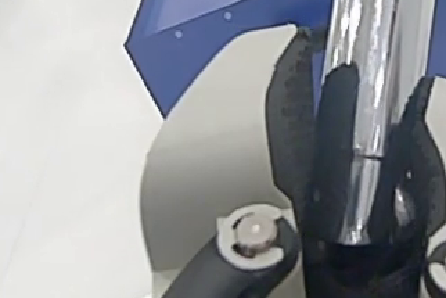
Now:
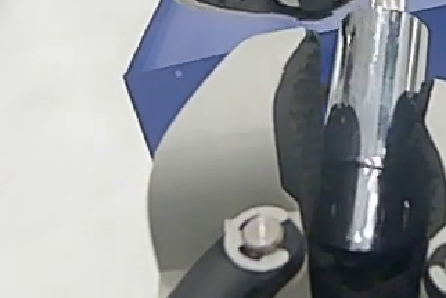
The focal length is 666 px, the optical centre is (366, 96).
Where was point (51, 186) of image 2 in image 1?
[88, 167]
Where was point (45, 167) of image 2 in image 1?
[79, 149]
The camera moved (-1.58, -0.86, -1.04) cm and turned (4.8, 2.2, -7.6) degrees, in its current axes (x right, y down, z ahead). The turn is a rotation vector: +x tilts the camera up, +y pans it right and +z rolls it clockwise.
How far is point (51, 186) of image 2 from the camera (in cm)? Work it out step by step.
Match in image 1: (88, 167)
Lens distortion: small
With the camera's turn undone = (88, 167) rotated by (-4.8, -2.2, 7.6) degrees = (44, 185)
Parallax in x = 44 - 51 = -7 px, too small to triangulate
Depth ≈ 224.5 cm
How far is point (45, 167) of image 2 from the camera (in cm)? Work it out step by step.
Match in image 1: (79, 149)
Lens distortion: too large to triangulate
Depth ≈ 236.7 cm
